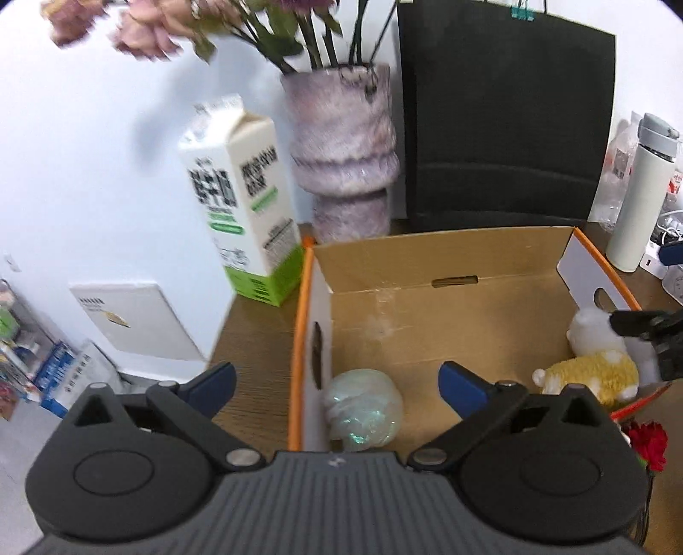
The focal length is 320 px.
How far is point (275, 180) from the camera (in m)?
0.304
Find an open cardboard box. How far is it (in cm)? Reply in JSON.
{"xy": [448, 308], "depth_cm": 33.2}
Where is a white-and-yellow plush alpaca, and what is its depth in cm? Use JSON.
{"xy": [593, 367], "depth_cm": 19.3}
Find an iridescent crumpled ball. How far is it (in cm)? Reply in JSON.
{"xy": [363, 410], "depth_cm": 21.5}
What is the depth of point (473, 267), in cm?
34.5
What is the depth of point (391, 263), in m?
0.341
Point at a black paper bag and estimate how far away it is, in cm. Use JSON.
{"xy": [504, 115], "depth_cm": 27.9}
